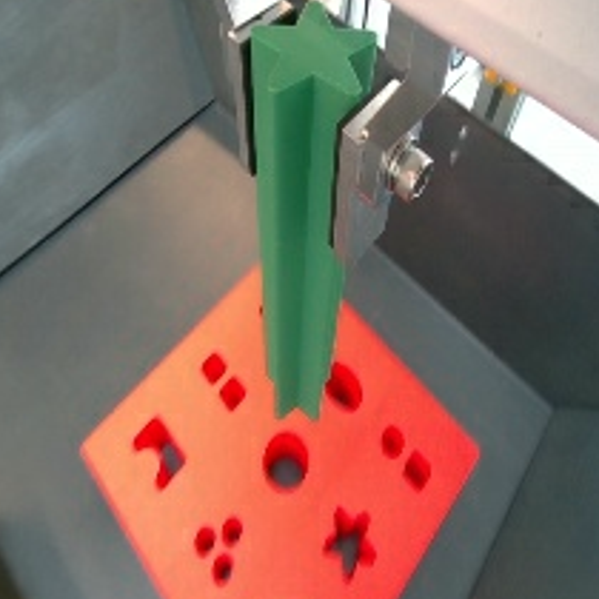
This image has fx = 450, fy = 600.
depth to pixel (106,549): 14.5 inches
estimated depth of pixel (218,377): 15.9 inches
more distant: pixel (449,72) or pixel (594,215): pixel (594,215)
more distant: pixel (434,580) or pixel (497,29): pixel (434,580)
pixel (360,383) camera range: 15.2 inches
